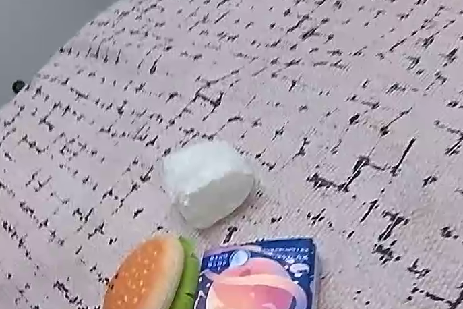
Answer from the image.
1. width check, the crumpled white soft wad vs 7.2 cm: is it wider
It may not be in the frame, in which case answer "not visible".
no
